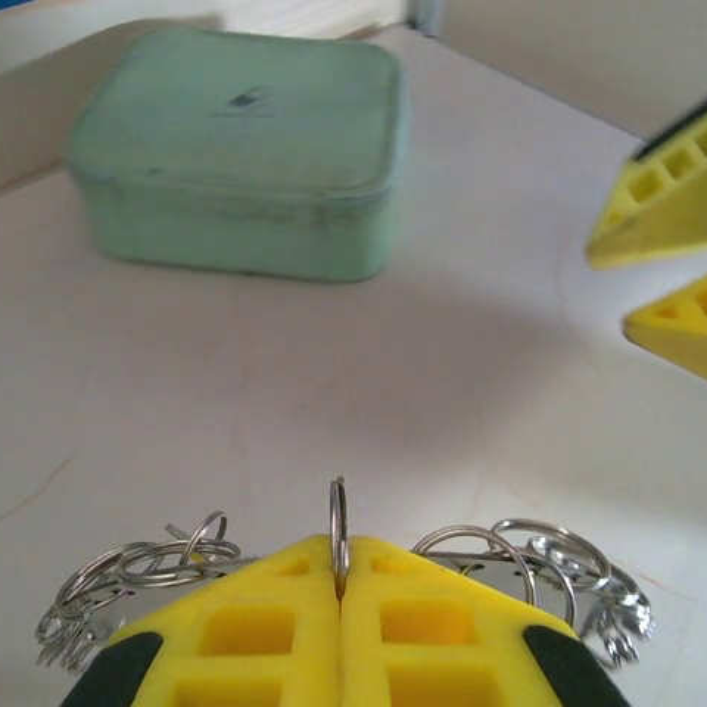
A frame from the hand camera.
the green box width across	246 millimeters
